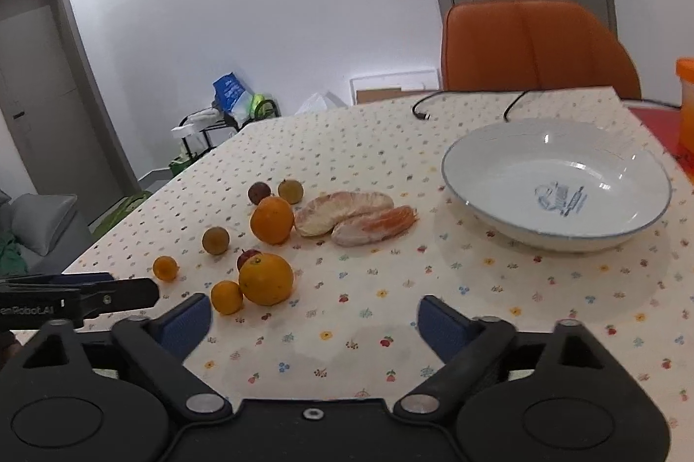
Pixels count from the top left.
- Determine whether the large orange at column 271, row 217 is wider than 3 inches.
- no
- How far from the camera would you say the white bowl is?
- 11.1 inches
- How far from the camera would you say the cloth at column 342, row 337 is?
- 8.6 inches
